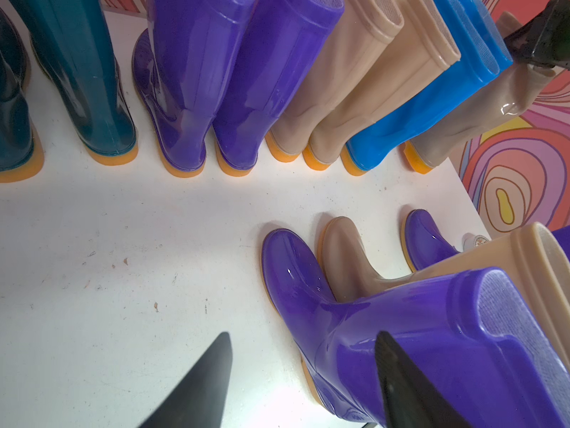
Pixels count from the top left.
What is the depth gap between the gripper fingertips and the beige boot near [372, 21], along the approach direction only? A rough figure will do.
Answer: roughly 21 centimetres
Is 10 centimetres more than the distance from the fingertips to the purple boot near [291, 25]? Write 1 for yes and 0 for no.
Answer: 0
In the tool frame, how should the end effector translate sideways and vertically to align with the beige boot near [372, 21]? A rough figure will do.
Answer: right by 7 centimetres / up by 14 centimetres
